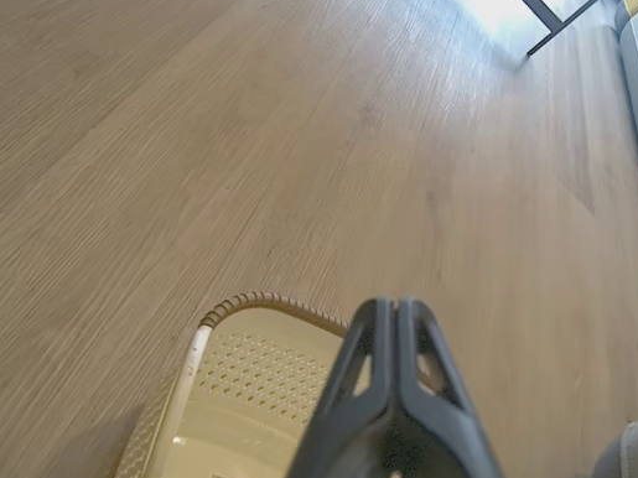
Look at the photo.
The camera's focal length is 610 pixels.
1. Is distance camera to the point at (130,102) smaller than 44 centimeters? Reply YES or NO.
NO.
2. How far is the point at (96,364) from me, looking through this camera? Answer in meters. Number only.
0.563
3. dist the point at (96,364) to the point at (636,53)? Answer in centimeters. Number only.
247.2
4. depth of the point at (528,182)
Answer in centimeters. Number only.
128.3
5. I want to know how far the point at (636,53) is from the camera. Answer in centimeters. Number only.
232.6
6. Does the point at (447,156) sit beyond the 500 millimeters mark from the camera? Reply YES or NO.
YES.
